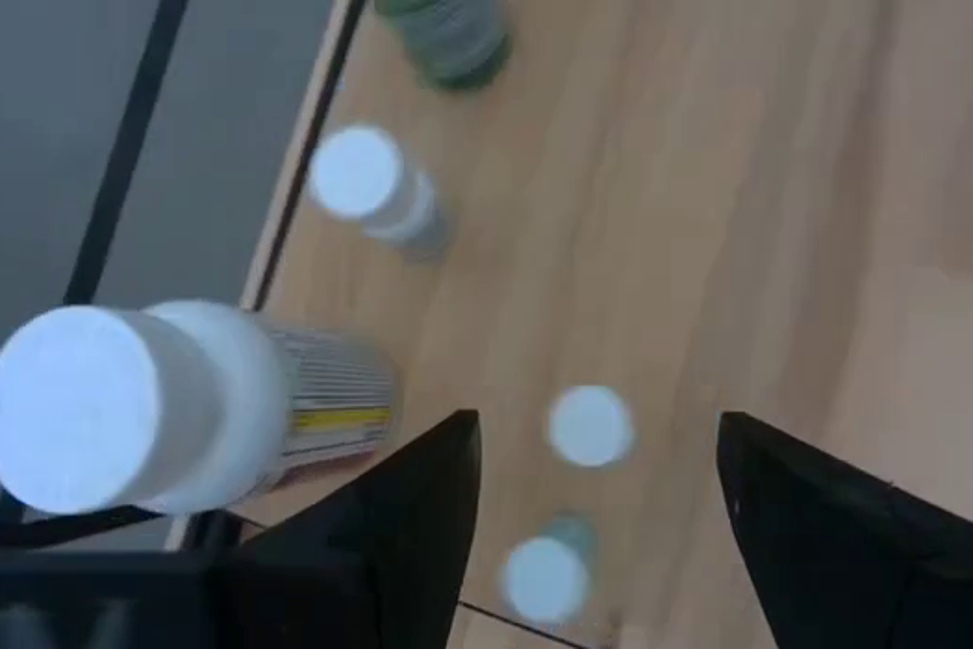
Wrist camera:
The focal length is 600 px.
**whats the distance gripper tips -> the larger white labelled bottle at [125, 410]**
11.9 cm.

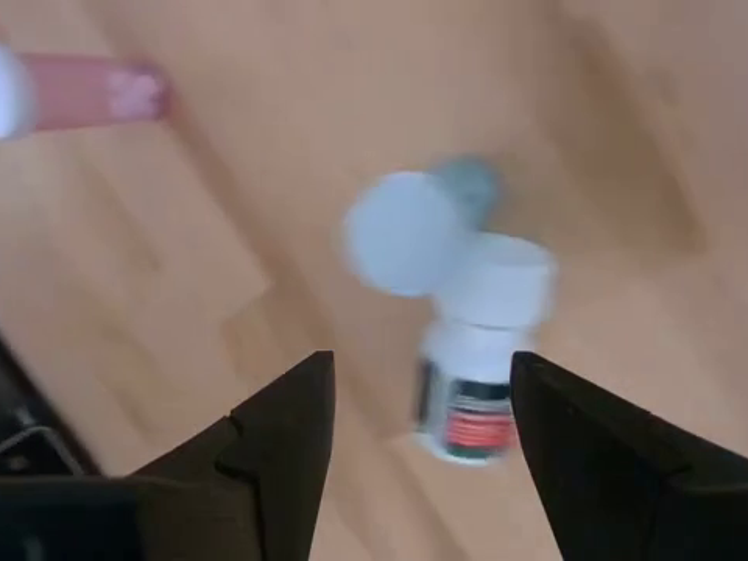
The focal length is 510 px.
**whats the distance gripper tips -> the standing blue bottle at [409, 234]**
3.0 cm.

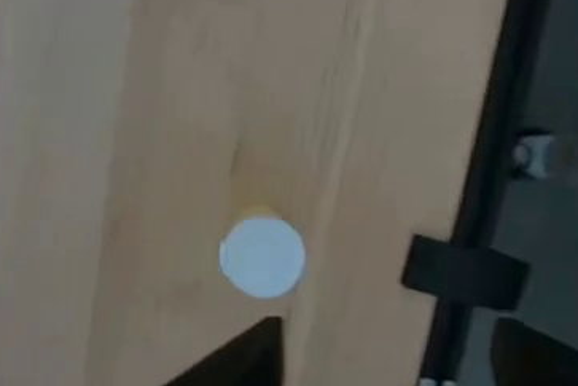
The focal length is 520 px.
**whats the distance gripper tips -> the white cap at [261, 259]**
7.0 cm.

